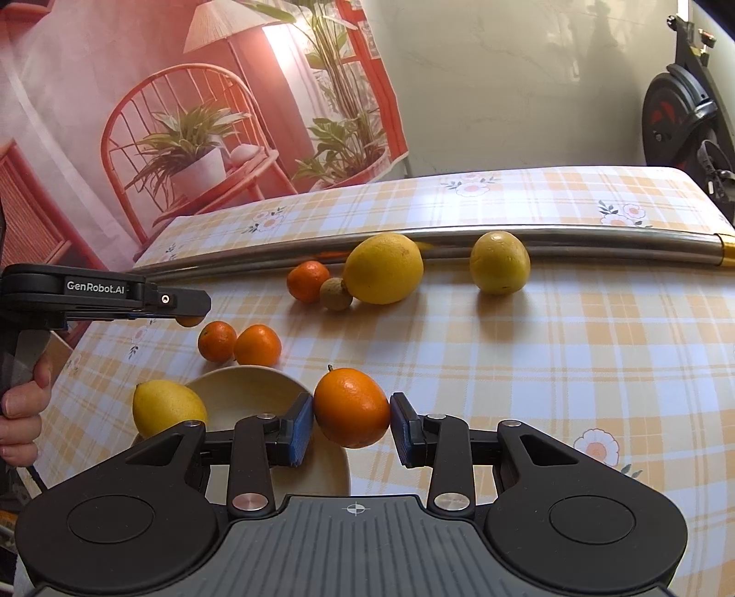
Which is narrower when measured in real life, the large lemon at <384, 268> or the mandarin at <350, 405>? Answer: The mandarin.
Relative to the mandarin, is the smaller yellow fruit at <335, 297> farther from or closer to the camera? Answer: Farther.
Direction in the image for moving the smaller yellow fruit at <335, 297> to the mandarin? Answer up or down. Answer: Down.
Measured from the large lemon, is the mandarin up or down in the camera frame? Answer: Down.
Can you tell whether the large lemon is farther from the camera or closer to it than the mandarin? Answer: Farther.
